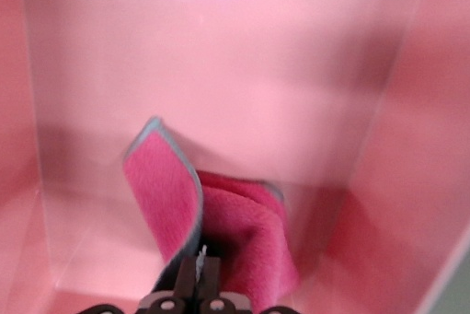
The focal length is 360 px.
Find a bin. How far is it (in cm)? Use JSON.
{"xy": [333, 65], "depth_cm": 21.6}
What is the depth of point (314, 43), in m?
0.21
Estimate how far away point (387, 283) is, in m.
0.20
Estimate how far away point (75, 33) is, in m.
0.21
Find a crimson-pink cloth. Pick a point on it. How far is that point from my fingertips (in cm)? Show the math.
Where the fingertips would meet: at (203, 279), depth ~ 16.4 cm
Crimson-pink cloth: at (189, 205), depth ~ 22.0 cm
Forward = object depth - fingertip depth = 22.0 - 16.4 = 5.6 cm
Right of the fingertips ~ -1.2 cm
Down from the fingertips ~ -2.5 cm
Straight-line distance = sqrt(forward**2 + right**2 + down**2) = sqrt(5.6**2 + (-1.2)**2 + (-2.5)**2) = 6.2 cm
